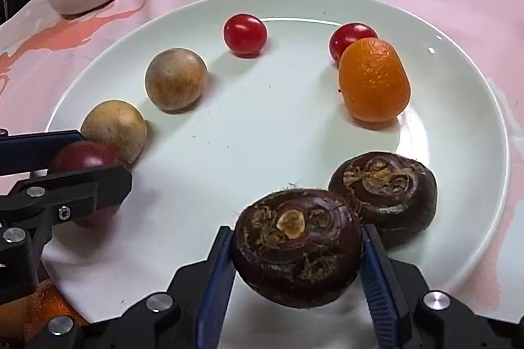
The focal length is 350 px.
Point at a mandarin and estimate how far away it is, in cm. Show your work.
Position in the image: (375, 86)
Edge pixels: (359, 39), (386, 121)
Size in pixels = √((386 − 359)² + (121 − 39)²) = 86 px
Actual size ≈ 4.5 cm
Depth = focal length × actual size / size in pixels = 350 × 4.5 / 86 = 18.3 cm
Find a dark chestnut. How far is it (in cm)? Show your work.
Position in the image: (296, 246)
Edge pixels: (232, 246), (360, 250)
Size in pixels = √((360 − 232)² + (250 − 246)²) = 128 px
Actual size ≈ 4.1 cm
Depth = focal length × actual size / size in pixels = 350 × 4.1 / 128 = 11.2 cm
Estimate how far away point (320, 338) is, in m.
0.102
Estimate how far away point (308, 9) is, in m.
0.250
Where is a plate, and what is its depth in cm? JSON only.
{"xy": [270, 125], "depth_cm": 20.0}
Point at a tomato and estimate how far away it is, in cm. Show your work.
Position in the image: (245, 32)
Edge pixels: (245, 13), (245, 56)
Size in pixels = 56 − 13 = 43 px
Actual size ≈ 3.0 cm
Depth = focal length × actual size / size in pixels = 350 × 3.0 / 43 = 24.4 cm
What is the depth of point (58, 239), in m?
0.131
